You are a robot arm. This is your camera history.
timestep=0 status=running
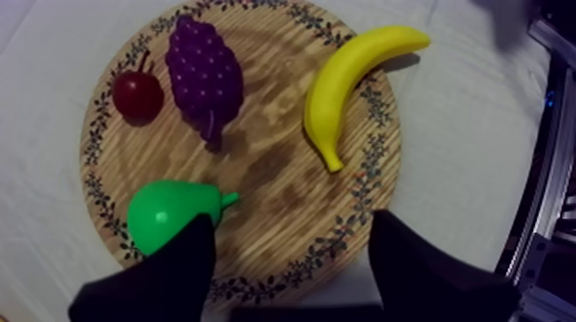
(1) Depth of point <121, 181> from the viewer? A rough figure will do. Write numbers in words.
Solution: Thirty-one centimetres.
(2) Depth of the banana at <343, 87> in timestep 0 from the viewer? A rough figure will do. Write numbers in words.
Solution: Twenty-eight centimetres.
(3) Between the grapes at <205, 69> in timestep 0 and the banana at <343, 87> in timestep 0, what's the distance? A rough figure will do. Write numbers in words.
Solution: Twelve centimetres.
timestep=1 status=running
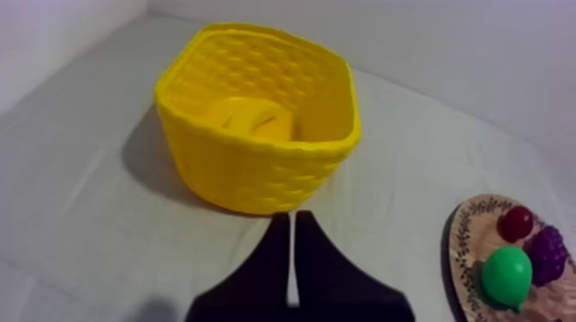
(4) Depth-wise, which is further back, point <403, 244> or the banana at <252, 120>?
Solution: The banana at <252, 120>.
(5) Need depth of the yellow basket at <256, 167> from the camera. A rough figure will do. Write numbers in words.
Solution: Twenty-eight centimetres.
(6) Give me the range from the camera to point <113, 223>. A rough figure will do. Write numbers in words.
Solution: Thirty centimetres.
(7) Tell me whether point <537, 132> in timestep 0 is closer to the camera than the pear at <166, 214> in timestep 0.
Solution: No.
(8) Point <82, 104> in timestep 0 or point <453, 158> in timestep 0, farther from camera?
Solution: Point <82, 104> in timestep 0.
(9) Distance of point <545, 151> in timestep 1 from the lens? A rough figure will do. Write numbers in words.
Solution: Seventy centimetres.
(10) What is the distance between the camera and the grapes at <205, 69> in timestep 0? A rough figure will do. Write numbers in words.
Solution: Twenty-eight centimetres.
